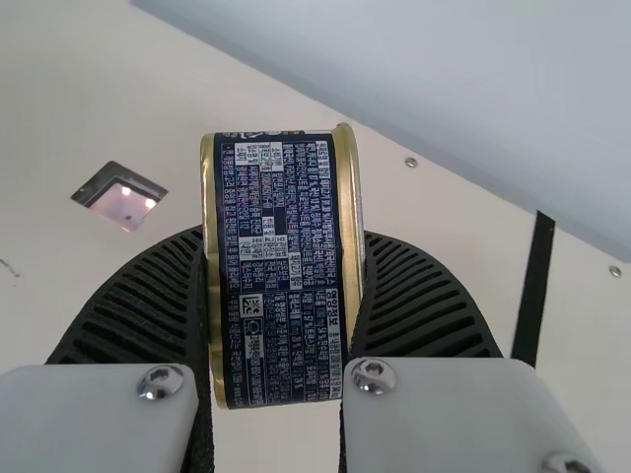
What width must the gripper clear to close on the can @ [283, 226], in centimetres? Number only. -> 4.4
